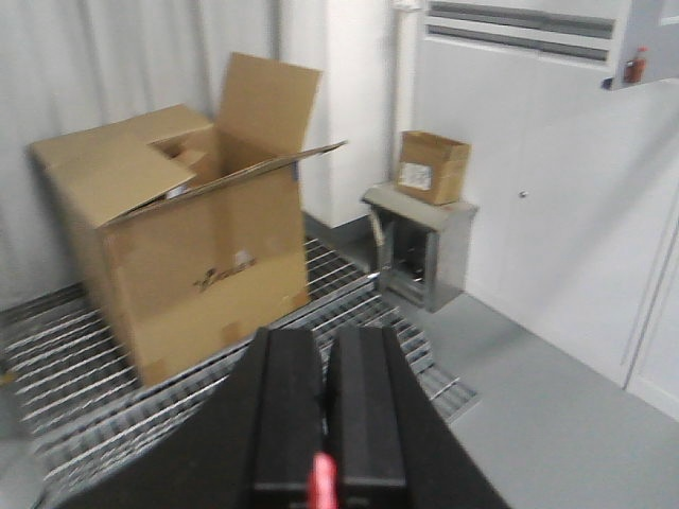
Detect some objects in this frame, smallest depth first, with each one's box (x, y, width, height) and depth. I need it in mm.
red bottle: [624, 47, 24, 36], 842 mm
small cardboard box: [32, 54, 308, 331], 1139 mm
metal wire rack: [6, 240, 470, 261], 1191 mm
small cardboard box: [397, 131, 74, 74], 1641 mm
gray metal stool: [362, 182, 115, 130], 1737 mm

